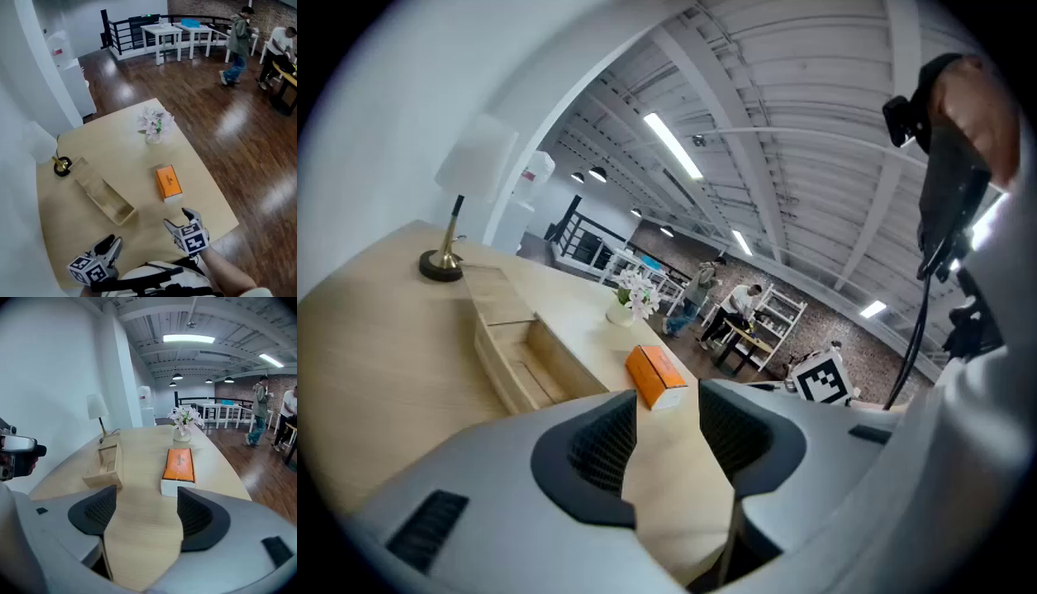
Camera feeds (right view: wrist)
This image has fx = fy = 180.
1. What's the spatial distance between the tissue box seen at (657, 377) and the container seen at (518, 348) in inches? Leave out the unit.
12
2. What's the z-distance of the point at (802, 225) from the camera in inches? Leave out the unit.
107
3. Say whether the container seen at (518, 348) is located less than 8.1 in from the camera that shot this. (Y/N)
N.
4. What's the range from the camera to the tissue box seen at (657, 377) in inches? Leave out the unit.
15
